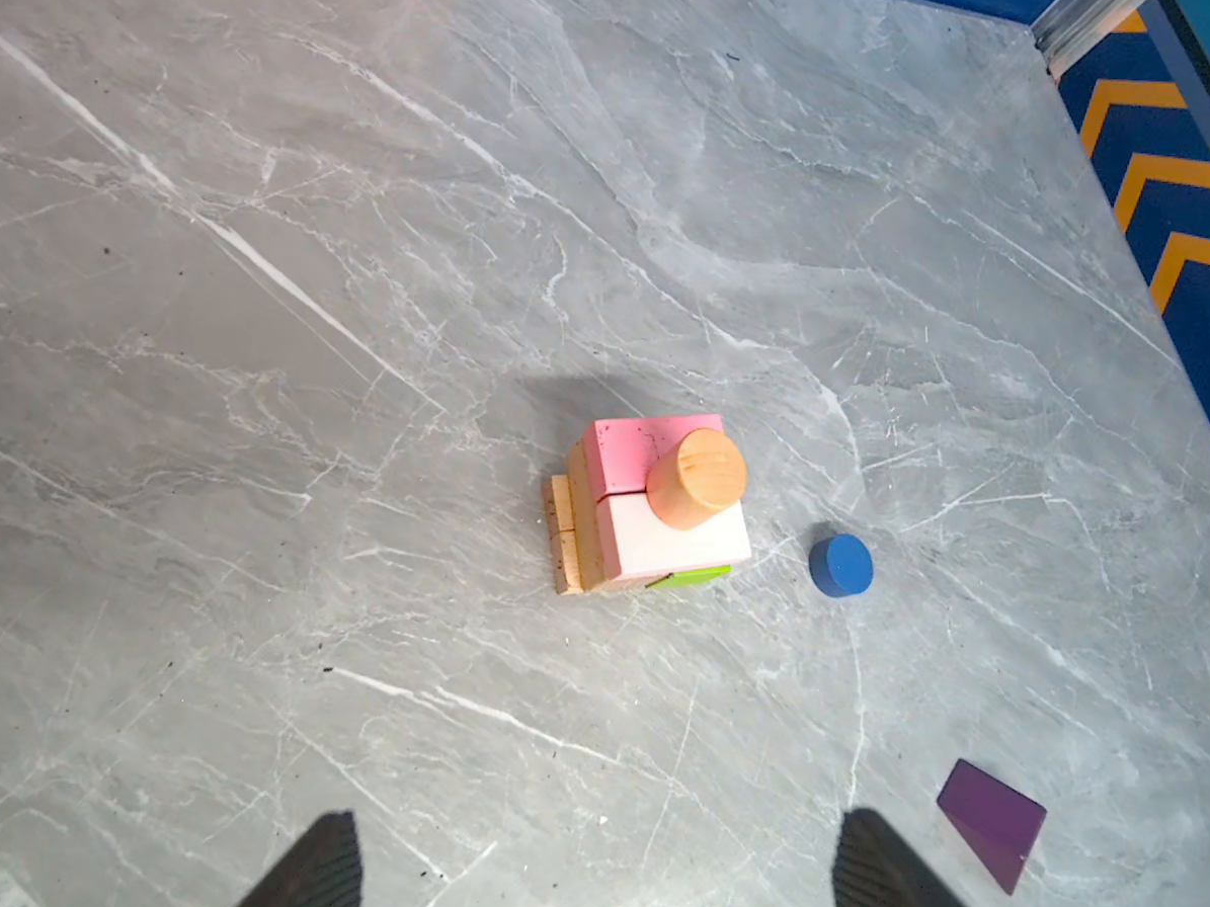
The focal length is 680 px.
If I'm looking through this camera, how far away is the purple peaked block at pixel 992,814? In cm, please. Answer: Roughly 33.9 centimeters.
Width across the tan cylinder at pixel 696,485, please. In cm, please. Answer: I'd put it at 3.9 centimeters.
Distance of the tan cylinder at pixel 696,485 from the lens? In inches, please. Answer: 9.8 inches.
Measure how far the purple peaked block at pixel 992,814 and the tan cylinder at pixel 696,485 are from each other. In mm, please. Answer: 241 millimeters
